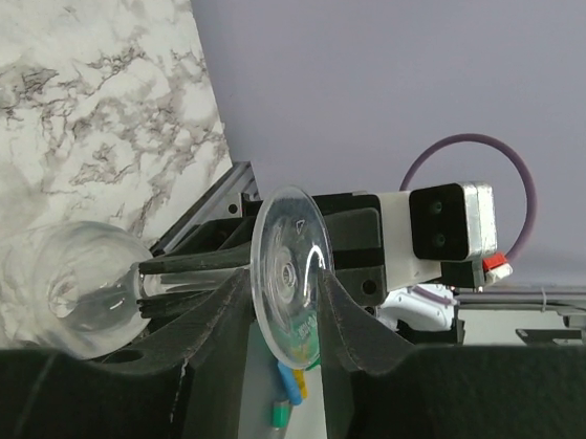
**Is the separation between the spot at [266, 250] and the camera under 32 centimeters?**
yes

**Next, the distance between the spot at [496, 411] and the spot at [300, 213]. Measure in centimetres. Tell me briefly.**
Looks like 14.4 centimeters.

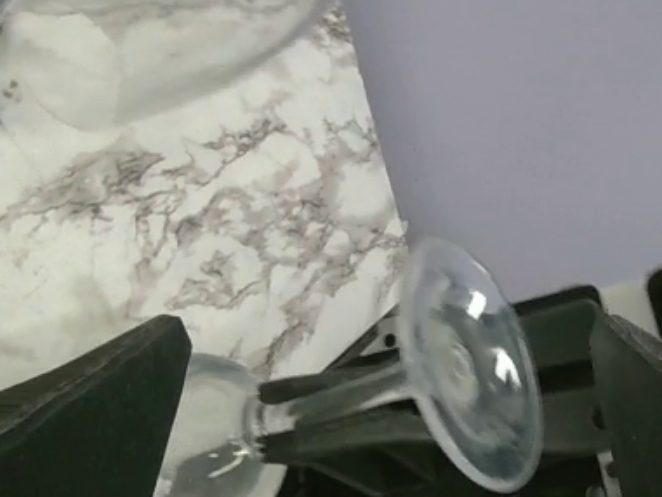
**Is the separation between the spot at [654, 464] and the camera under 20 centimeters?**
yes

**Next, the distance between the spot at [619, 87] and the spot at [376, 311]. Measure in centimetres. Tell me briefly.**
Looks like 31.8 centimeters.

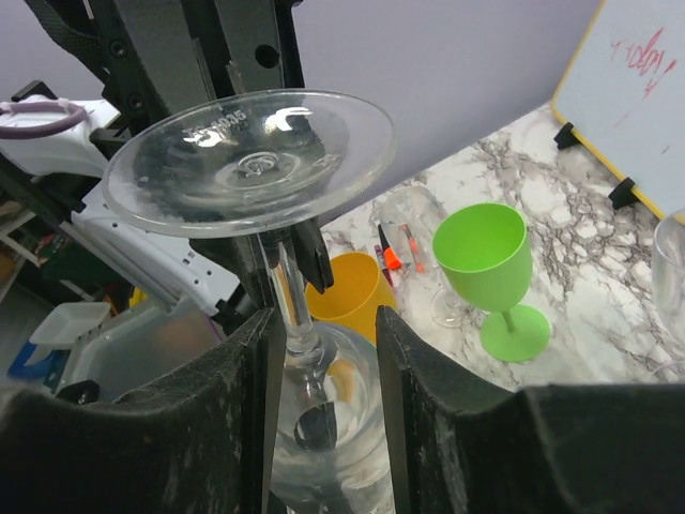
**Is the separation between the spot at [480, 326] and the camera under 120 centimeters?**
yes

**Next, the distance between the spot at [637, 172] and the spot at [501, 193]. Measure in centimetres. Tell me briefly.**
Looks like 17.9 centimeters.

